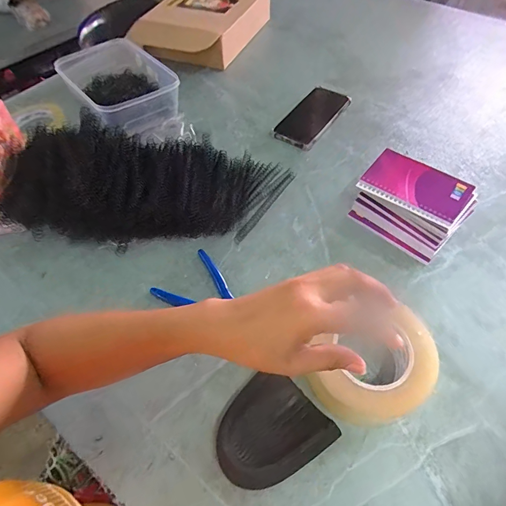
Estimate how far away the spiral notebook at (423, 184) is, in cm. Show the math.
Opposite edges: (369, 167), (465, 210)
Actual size parallel to the image plane: about 14.5 cm
Apparent size = sqrt((465 - 369)^2 + (210 - 167)^2) = 105 px
Focal length: about 360 px
Distance = focal length * actual size / apparent size = 360 * 14.5 / 105 = 49.7 cm
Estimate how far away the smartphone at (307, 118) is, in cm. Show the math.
Opposite edges: (334, 91), (287, 143)
Actual size parallel to the image plane: about 12.9 cm
Apparent size = sqrt((334 - 287)^2 + (143 - 91)^2) = 70 px
Distance = focal length * actual size / apparent size = 360 * 12.9 / 70 = 66.3 cm
